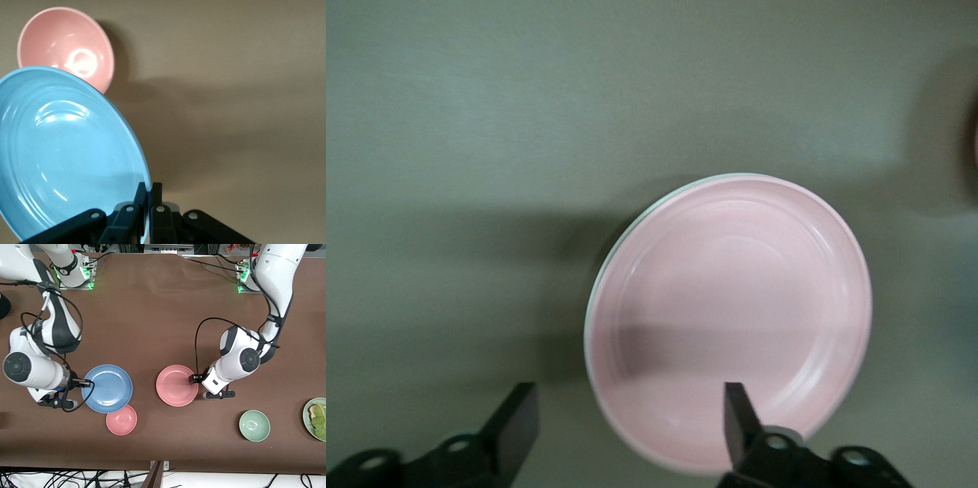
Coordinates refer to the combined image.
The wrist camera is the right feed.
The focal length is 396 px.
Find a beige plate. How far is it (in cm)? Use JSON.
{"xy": [593, 316], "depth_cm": 23.9}
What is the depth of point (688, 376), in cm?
27.3
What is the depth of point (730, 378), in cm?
28.2
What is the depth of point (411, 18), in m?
0.198
